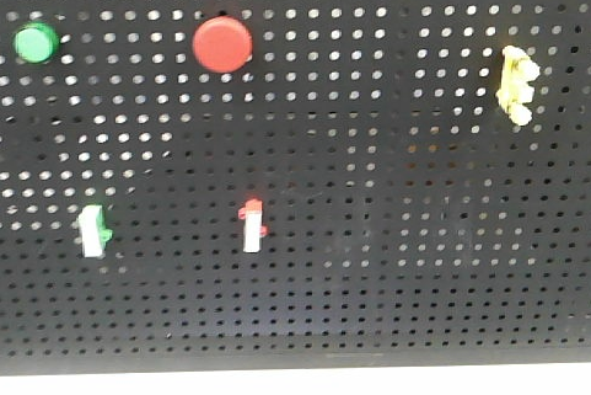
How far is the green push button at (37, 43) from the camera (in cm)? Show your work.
Physical size: about 3.0 cm
Edges: (15, 43), (59, 43)
Apparent size = 59 - 15 = 44 px
Focal length: about 600 px
Depth = focal length * physical size / apparent size = 600 * 3.0 / 44 = 40.9 cm
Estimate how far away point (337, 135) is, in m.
0.464
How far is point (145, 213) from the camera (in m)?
0.487
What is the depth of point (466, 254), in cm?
51.8
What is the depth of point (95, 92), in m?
0.439
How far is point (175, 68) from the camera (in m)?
0.433
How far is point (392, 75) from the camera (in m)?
0.442
